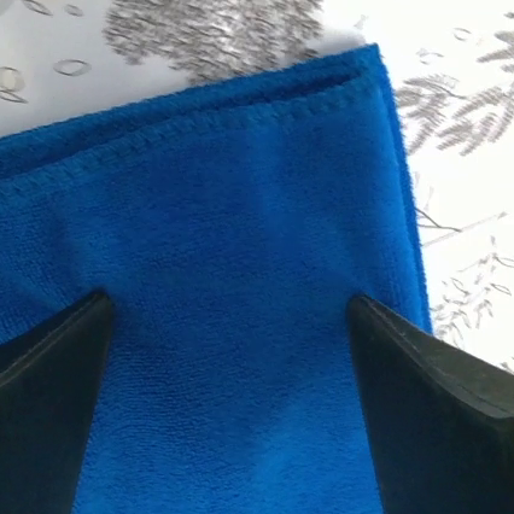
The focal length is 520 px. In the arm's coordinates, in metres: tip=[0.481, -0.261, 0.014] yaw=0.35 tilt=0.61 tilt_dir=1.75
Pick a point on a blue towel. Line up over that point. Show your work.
Blue towel: pixel (209, 200)
Where the gripper would land: (228, 300)
Offset right in the picture ≈ -0.005 m
Offset up in the picture ≈ 0.030 m
Picture right, in the arm's axes = (cos(yaw), sin(yaw)) = (cos(0.35), sin(0.35)) = (0.939, 0.343)
Picture up, in the arm's axes = (-sin(yaw), cos(yaw)) = (-0.343, 0.939)
Move = offset right * picture right + offset up * picture up = -0.005 * (0.939, 0.343) + 0.030 * (-0.343, 0.939) = (-0.015, 0.026) m
New position = tip + move = (0.481, -0.261) + (-0.015, 0.026) = (0.466, -0.235) m
Length of the move = sqrt((-0.015)^2 + 0.026^2) = 0.030 m
Already lined up (within 0.02 m)? 0.030 >= 0.02, so no
